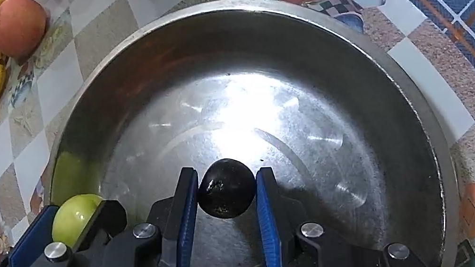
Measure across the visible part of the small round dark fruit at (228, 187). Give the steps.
Real span ≈ 2.7 cm
Edge pixels: (217, 218), (238, 160)
Span in the image = sqrt((238 - 217)^2 + (218 - 160)^2) = 62 px
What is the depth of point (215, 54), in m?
0.171
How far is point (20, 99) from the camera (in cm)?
27.2
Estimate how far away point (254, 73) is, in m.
0.166
